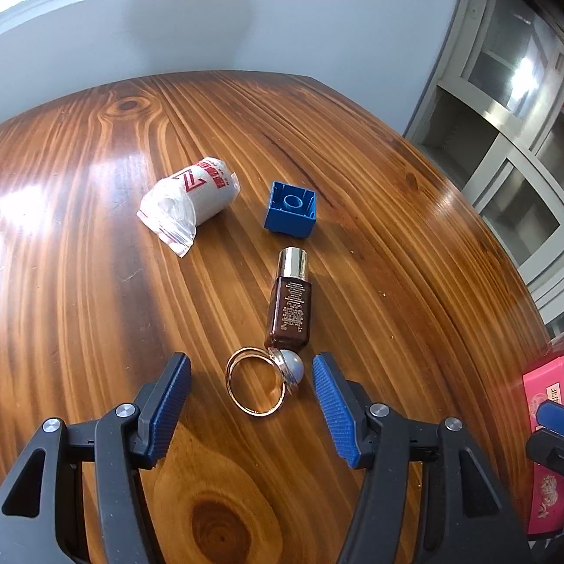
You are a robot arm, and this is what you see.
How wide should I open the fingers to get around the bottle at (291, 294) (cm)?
2.1 cm
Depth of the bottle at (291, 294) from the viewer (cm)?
13.6 cm
